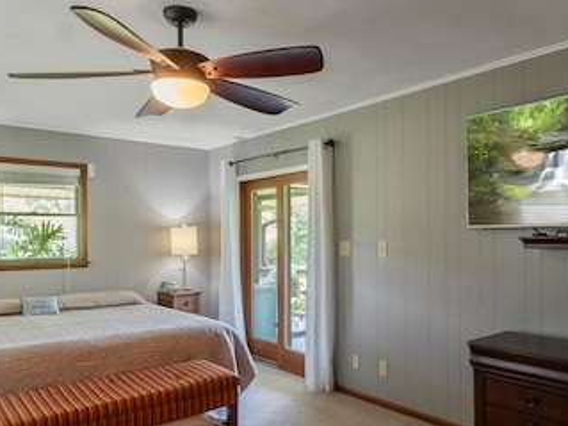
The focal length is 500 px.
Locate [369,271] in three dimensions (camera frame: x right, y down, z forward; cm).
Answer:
(72, 49, 410)

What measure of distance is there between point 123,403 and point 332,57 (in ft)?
7.85

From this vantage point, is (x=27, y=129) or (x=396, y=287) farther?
(x=27, y=129)

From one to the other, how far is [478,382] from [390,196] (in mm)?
1651

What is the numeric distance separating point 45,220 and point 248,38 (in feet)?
11.3

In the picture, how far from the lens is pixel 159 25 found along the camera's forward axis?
110 inches

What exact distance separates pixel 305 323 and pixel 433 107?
2266mm

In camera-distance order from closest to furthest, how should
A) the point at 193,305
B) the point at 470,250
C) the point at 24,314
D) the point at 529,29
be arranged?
the point at 529,29, the point at 470,250, the point at 24,314, the point at 193,305

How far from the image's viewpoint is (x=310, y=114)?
4.63m

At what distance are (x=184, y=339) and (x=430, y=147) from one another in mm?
2265

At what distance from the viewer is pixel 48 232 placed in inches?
210

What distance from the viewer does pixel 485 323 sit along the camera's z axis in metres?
3.19

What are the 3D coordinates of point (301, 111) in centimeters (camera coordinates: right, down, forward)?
(18, -89, 452)

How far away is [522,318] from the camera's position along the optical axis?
9.78 feet

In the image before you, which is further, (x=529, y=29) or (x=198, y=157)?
(x=198, y=157)

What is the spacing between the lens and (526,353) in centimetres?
246

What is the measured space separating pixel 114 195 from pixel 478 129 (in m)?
3.99

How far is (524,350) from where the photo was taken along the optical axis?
8.25 ft

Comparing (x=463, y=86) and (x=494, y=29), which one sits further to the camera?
(x=463, y=86)

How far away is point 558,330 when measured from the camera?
2.79 m

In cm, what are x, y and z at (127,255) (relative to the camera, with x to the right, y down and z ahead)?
(-170, 49, 575)

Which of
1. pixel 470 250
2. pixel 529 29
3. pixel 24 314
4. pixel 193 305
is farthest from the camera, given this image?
pixel 193 305

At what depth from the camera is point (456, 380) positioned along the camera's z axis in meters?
3.36
